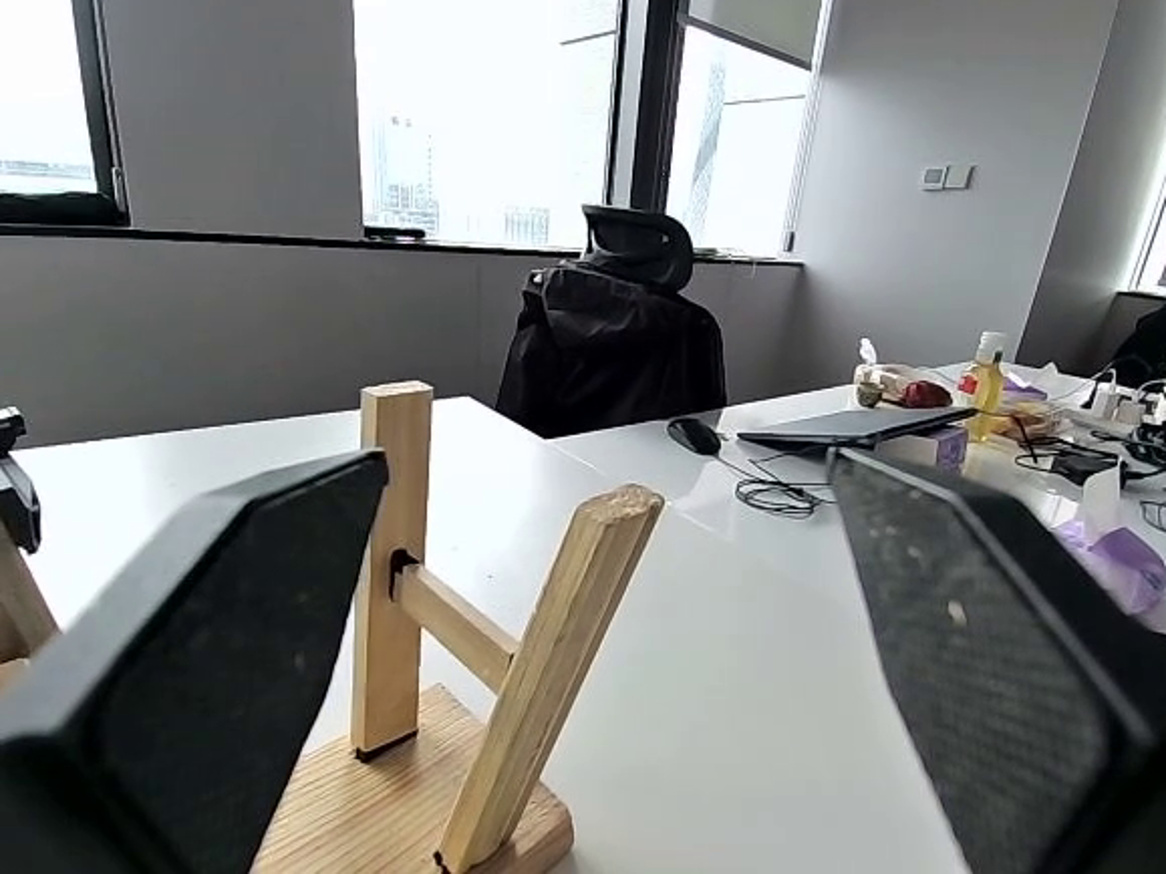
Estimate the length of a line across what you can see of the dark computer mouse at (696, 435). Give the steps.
Actual size ≈ 9.0 cm
Opposite edges: (670, 423), (719, 447)
Size in pixels = √((719 - 670)² + (447 - 423)²) = 55 px
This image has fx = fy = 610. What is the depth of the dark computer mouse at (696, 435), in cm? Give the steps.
Distance from the camera = focal length · actual size / size in pixels = 610 · 9.0 / 55 = 99.8 cm
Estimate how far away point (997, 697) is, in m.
0.063
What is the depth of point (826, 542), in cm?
69.9
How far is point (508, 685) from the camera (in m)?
0.264
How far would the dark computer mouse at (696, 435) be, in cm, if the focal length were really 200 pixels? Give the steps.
Distance from the camera = focal length · actual size / size in pixels = 200 · 9.0 / 55 = 32.7 cm
